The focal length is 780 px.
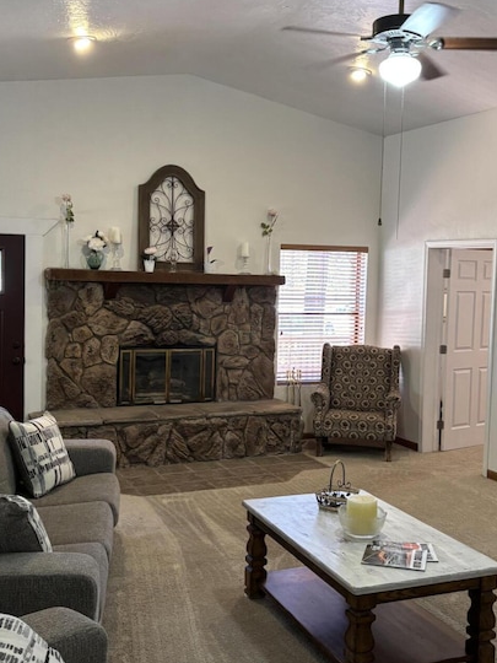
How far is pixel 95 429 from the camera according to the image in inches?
242

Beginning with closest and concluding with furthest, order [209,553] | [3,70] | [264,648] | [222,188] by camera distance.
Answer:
1. [264,648]
2. [209,553]
3. [3,70]
4. [222,188]

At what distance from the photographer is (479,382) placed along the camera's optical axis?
24.1 feet

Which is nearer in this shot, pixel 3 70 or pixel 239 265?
pixel 3 70

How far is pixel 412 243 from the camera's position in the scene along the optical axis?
723cm

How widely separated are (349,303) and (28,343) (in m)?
3.11

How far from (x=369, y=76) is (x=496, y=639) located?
433 centimetres

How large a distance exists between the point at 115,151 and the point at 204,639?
4.45m

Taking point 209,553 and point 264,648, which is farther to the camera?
point 209,553

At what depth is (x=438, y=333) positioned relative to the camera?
708 cm

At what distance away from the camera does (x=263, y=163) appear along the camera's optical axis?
7177mm

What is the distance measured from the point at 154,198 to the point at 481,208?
9.08ft

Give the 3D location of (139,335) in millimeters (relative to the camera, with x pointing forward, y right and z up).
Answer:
(6755, -944, -37)

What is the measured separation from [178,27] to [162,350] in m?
2.76

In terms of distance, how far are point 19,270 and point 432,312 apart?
361 cm

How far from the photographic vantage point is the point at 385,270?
766 cm

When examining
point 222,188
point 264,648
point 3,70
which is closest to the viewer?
point 264,648

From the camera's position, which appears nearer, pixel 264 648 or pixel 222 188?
pixel 264 648

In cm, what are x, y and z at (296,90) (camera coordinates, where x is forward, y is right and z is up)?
(678, 42, 211)

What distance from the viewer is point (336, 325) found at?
767 centimetres

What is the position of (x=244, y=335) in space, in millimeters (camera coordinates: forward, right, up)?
(7154, -32, -39)

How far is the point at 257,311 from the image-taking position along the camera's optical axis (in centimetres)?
719

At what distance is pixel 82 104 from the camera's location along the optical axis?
6496 millimetres
